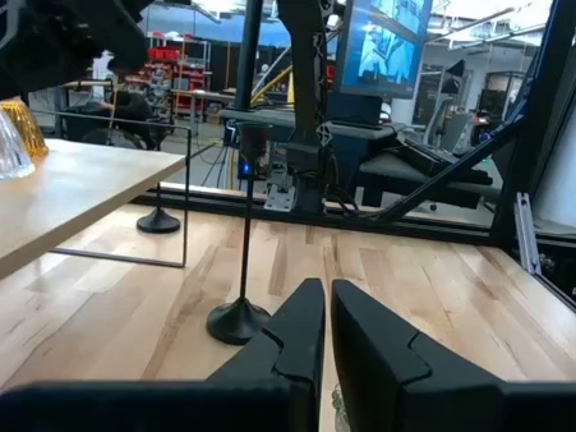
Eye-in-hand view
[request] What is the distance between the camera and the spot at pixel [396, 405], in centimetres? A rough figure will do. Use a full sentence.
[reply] From where the picture was taken, the spot at pixel [396, 405] is about 6 cm away.
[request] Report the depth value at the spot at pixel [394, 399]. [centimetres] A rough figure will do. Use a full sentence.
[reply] Measured from the camera, the spot at pixel [394, 399] is 6 cm away.
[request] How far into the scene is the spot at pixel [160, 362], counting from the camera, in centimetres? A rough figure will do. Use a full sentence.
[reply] From the viewpoint of this photo, the spot at pixel [160, 362] is 31 cm away.
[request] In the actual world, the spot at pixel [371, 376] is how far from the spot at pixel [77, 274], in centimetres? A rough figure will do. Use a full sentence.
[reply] As the crow flies, the spot at pixel [371, 376] to the spot at pixel [77, 274] is 42 cm.
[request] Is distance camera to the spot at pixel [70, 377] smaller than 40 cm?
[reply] yes
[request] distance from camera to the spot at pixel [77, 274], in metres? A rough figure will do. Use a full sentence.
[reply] The spot at pixel [77, 274] appears at a camera distance of 0.42 m.
